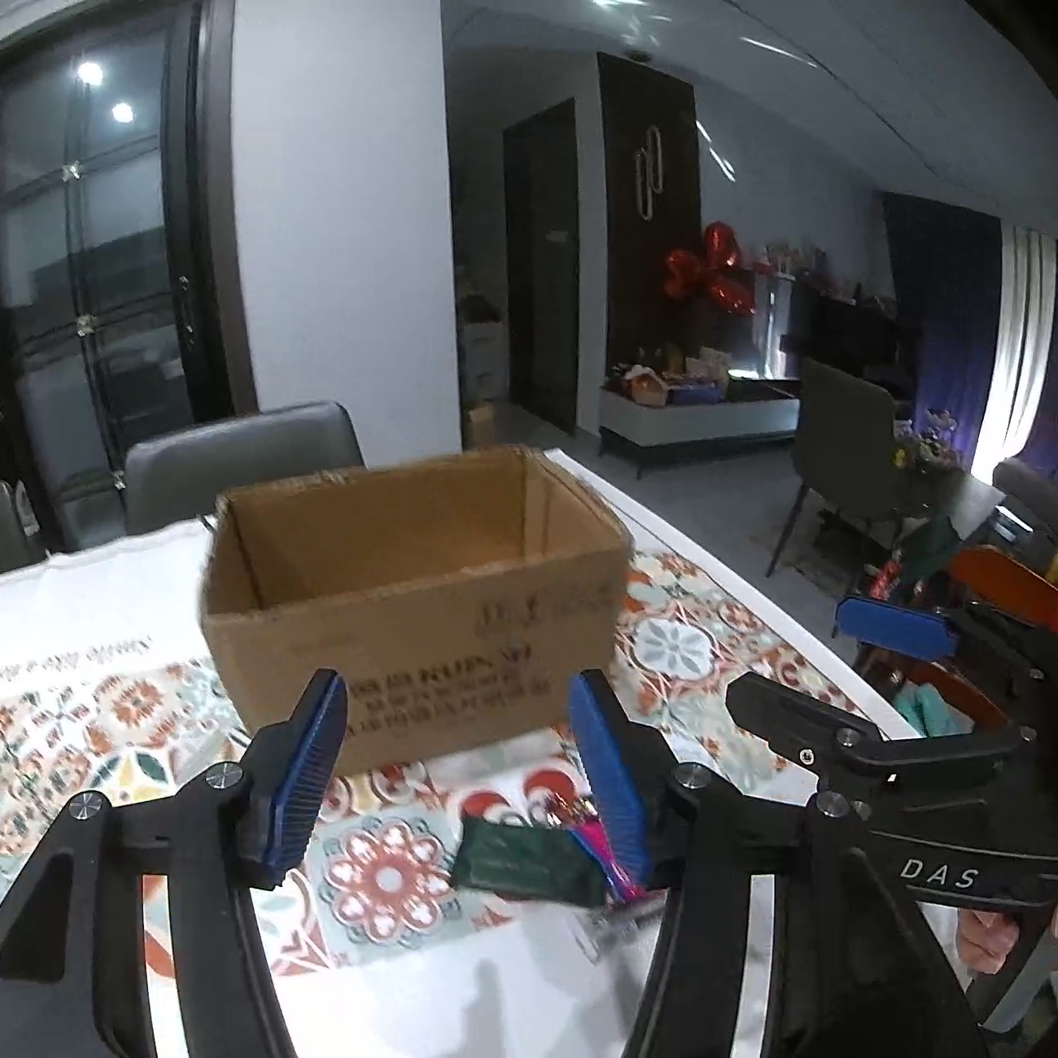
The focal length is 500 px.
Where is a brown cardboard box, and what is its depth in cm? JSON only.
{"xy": [456, 585], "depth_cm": 23.6}
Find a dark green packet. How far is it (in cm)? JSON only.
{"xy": [506, 861], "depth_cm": 24.1}
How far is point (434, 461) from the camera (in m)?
0.359
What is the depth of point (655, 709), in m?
0.340
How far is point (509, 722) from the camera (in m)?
0.313
